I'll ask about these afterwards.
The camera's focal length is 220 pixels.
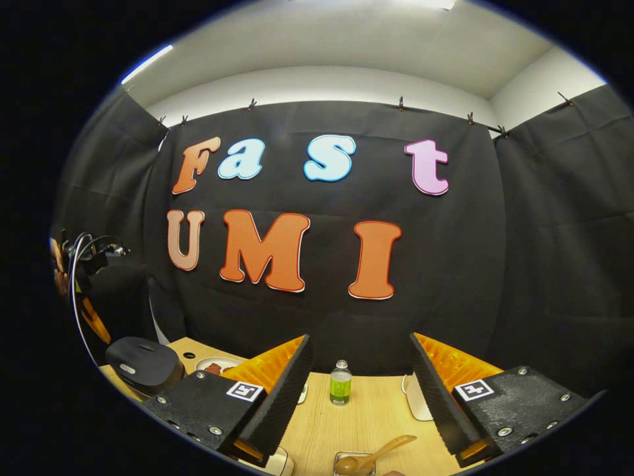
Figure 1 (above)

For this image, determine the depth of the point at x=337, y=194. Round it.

0.76 m

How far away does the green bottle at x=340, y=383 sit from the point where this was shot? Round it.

0.44 m

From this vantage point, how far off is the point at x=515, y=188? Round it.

0.59 m

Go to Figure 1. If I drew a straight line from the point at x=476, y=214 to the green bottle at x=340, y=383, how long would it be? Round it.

0.84 m

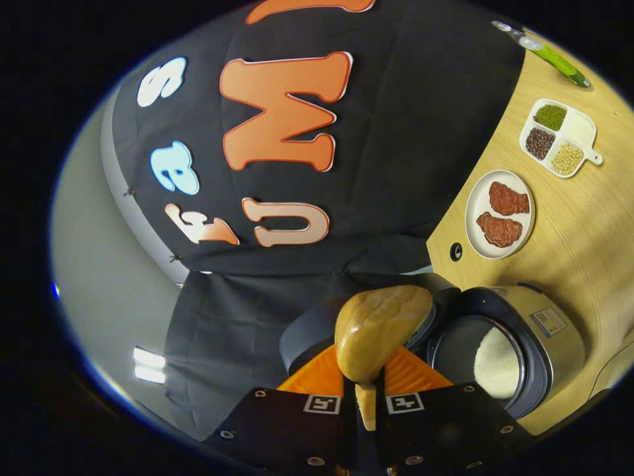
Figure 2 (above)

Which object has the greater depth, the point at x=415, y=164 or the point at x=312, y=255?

the point at x=312, y=255

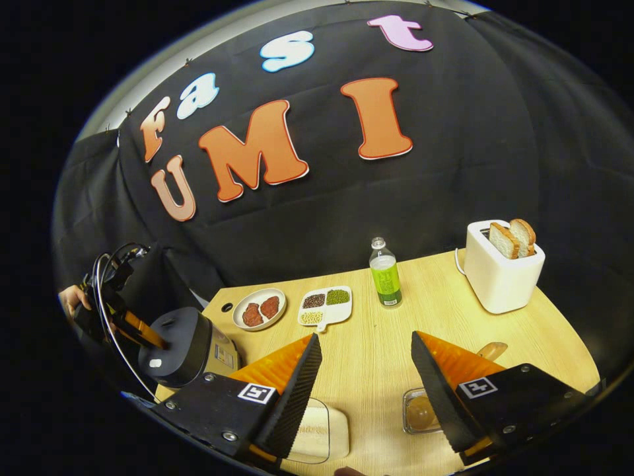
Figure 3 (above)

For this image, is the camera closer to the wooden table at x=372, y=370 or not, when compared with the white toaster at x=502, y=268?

no

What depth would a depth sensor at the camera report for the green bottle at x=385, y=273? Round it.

0.45 m

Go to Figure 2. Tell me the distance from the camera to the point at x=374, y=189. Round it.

0.58 m

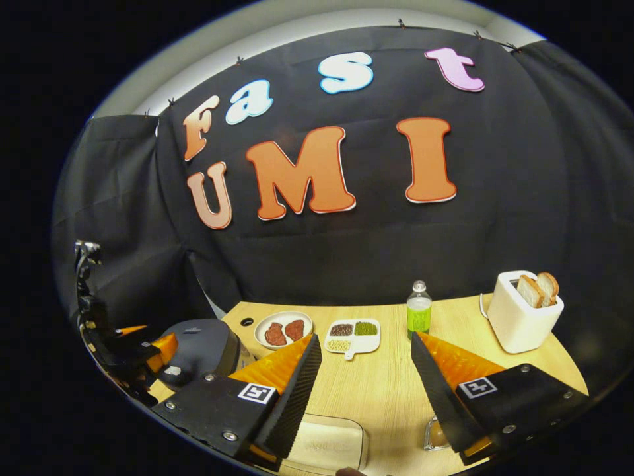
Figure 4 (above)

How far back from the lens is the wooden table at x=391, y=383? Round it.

0.35 m

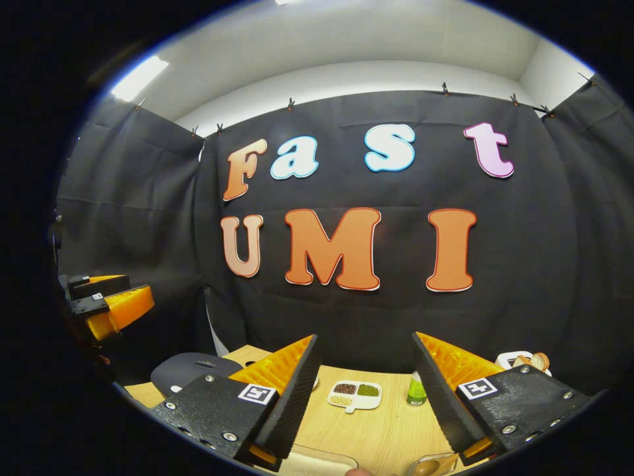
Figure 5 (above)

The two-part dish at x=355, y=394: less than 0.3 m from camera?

no

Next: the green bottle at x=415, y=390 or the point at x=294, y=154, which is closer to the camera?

the green bottle at x=415, y=390

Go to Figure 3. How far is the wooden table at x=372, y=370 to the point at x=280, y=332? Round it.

0.29 m

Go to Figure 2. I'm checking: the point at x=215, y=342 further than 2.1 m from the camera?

no

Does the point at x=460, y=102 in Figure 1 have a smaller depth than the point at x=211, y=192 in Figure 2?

no

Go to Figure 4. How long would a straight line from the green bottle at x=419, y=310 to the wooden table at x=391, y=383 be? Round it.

0.21 m

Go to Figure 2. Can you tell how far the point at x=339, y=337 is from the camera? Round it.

0.09 m

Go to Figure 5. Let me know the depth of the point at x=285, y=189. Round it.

0.83 m

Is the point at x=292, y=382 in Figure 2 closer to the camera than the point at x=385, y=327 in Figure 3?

yes

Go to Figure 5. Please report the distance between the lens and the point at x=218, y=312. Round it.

1.00 m

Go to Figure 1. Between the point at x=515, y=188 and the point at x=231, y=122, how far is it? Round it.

1.41 m

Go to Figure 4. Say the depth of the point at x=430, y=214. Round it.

0.58 m

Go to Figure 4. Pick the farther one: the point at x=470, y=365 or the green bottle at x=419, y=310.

the green bottle at x=419, y=310

